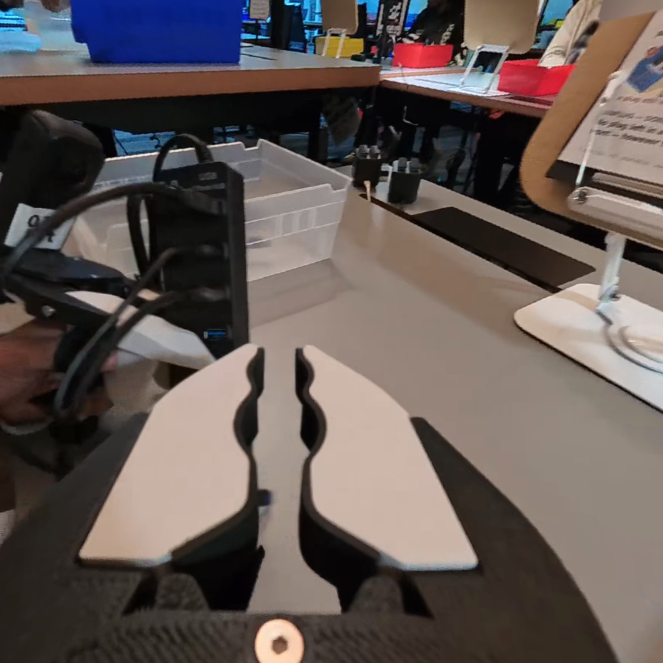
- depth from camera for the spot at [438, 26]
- 2840 millimetres
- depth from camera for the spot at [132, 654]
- 42 millimetres
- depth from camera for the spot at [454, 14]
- 2804 millimetres
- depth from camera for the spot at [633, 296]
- 537 millimetres
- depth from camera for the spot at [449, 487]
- 79 millimetres
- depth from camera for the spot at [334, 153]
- 3437 millimetres
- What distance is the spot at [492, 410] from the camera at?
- 352 millimetres
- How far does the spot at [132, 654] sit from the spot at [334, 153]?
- 3698 millimetres
